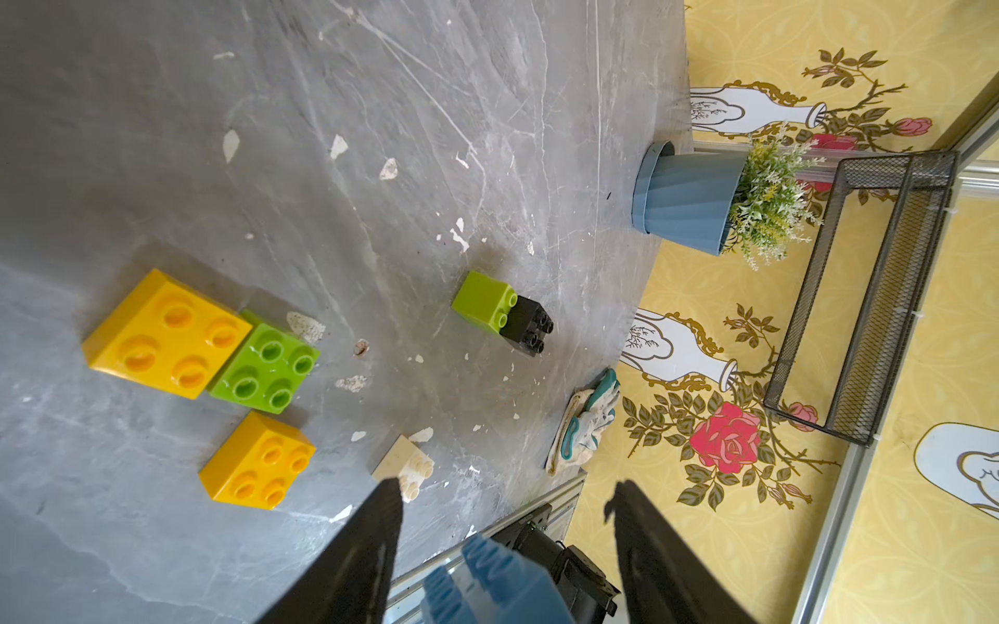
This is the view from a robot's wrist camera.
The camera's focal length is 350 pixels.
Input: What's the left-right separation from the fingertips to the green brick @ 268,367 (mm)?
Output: Left: 100 mm.
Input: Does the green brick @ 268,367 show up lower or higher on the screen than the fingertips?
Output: Higher.
